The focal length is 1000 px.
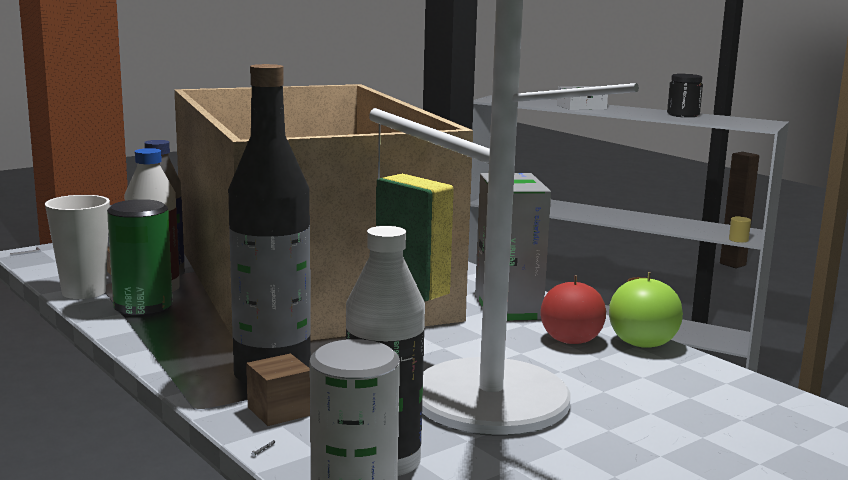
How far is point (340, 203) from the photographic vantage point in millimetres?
1046

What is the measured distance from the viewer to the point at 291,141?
1008 mm

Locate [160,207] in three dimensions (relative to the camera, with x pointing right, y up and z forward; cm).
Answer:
(-29.5, 3.6, 111.9)

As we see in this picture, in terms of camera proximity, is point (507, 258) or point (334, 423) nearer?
point (334, 423)

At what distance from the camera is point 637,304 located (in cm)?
105.1

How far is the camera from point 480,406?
903 millimetres

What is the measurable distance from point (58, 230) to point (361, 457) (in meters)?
0.595

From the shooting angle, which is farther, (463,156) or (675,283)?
(675,283)

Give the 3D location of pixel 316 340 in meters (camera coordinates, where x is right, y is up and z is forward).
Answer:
(-0.116, -0.108, 1.076)

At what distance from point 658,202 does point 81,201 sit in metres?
4.152

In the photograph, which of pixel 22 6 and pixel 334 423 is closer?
pixel 334 423

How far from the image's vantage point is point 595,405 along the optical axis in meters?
0.943

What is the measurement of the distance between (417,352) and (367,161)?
0.311 metres

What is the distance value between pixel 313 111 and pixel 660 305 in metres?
0.585

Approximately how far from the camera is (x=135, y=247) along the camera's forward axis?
1104 millimetres

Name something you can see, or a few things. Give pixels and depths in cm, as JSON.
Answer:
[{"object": "cup", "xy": [80, 243], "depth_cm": 115.7}, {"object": "block", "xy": [278, 389], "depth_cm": 88.2}]

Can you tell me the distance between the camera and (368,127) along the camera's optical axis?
1376mm

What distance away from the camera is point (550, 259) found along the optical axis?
406.3cm
